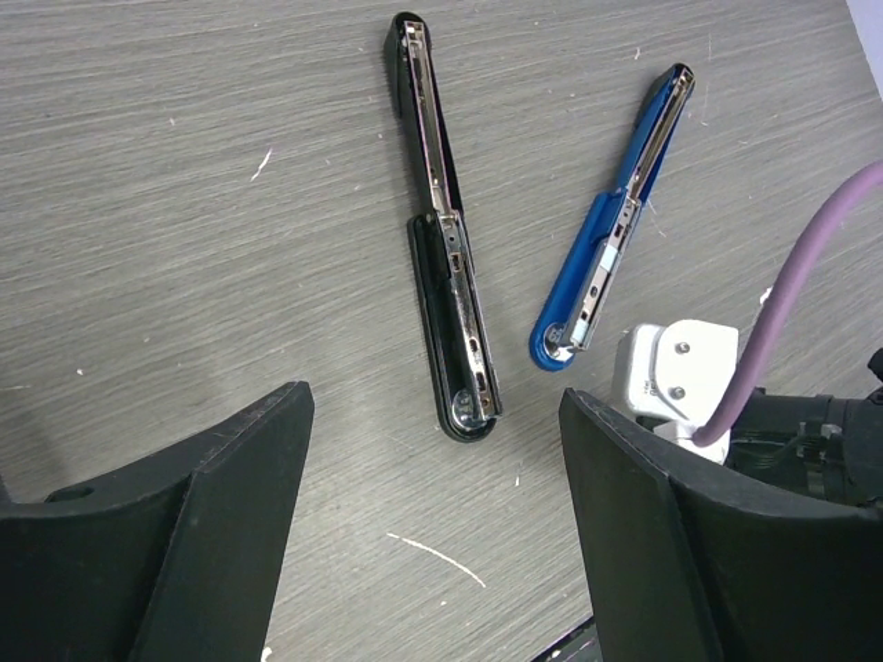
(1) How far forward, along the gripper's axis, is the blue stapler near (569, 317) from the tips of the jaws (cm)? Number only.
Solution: 17.4
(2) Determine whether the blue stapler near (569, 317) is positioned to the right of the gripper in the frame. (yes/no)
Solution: Yes.
